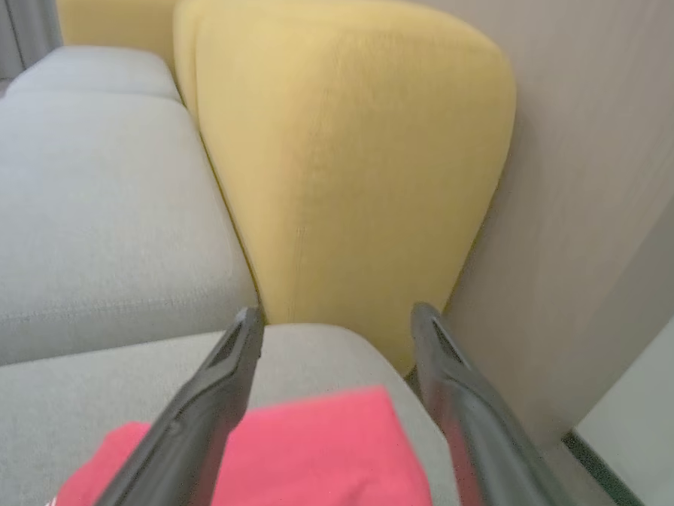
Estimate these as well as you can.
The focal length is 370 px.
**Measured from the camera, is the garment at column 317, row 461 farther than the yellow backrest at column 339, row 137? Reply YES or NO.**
NO

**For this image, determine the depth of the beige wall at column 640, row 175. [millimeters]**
379 mm

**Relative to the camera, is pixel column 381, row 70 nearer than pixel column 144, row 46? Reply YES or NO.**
YES

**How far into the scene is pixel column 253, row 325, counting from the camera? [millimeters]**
98 mm

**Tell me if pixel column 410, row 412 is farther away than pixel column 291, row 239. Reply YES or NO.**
NO

